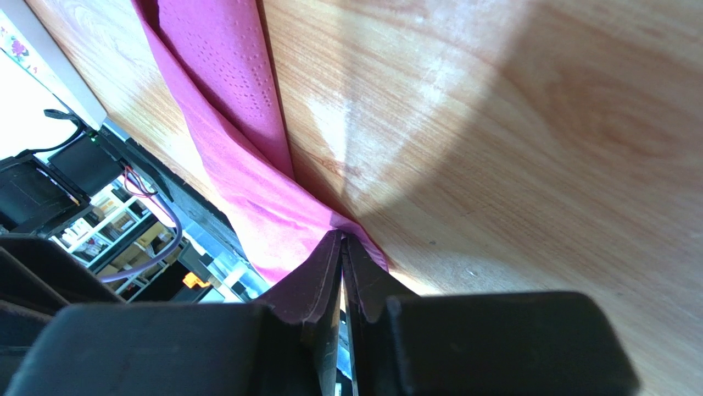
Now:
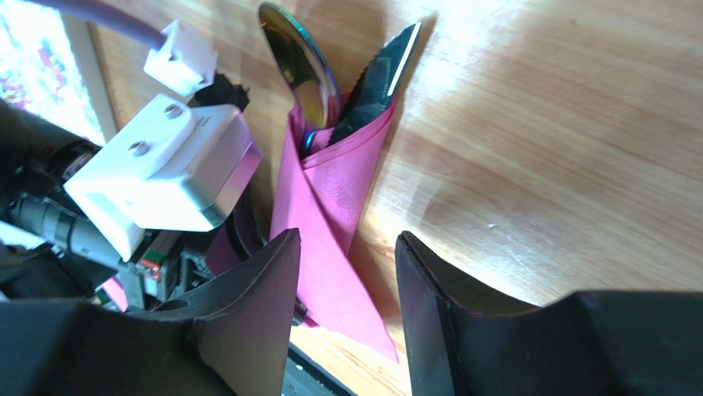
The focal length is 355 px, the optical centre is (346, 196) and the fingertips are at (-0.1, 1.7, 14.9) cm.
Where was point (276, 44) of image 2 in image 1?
out of view
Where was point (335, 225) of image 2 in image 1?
[241, 124]
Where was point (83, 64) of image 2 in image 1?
out of view
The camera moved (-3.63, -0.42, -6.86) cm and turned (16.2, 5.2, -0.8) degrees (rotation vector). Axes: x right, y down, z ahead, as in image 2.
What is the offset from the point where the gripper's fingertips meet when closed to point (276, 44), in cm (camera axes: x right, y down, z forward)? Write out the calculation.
Same point in image 1: out of view, so can't triangulate
Depth ≈ 13.3 cm
Right of the camera = (x − centre x) × depth / focal length = (276 − 346) × 13.3 / 355 = -2.6 cm
Down from the camera = (y − centre y) × depth / focal length = (44 − 196) × 13.3 / 355 = -5.7 cm
Offset = (right, down, depth) − fingertips = (-2.6, -5.7, 13.3) − (-0.1, 1.7, 14.9) = (-2.5, -7.4, -1.6) cm
Would closing now pinch that exact spot? no
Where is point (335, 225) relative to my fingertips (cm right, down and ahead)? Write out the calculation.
Same point in image 1: (241, 124)
Lens distortion: small
Corrected for the turn = (241, 124) rotated by (-16.2, -5.2, 0.8) degrees = (207, 223)
Shift in x = 207 − 335 = -128 px
Pixels from centre = 207 − 346 = -139 px
Depth = (focal length × move right − pixels from centre × move ahead) / shift = (355 × (-3.63) − (-139) × (-6.86)) / (-128) = (-1288.65 − 953.54) / (-128) = -2242.19 / (-128) = 17.5 cm
Right of the camera = (x − centre x) × depth / focal length = (335 − 346) × 17.5 / 355 = -0.5 cm
Down from the camera = (y − centre y) × depth / focal length = (225 − 196) × 17.5 / 355 = 1.4 cm
Offset = (right, down, depth) − fingertips = (-0.5, 1.4, 17.5) − (-0.1, 1.7, 14.9) = (-0.4, -0.3, 2.6) cm
Would closing now pinch that exact spot? no
